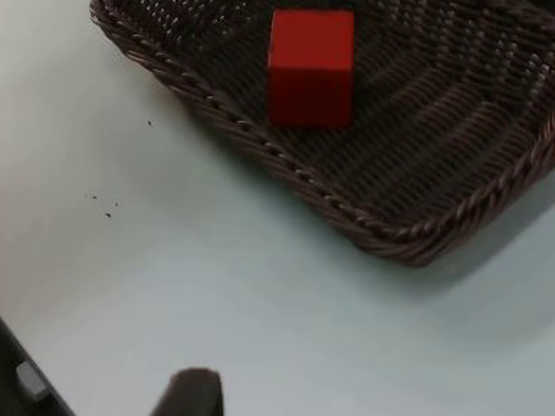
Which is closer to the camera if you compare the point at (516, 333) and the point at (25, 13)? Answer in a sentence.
The point at (516, 333) is nearer.
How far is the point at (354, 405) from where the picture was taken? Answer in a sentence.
I'd say 0.426 m.
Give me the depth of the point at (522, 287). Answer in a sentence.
It's roughly 0.466 m from the lens.
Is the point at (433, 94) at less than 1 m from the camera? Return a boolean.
true
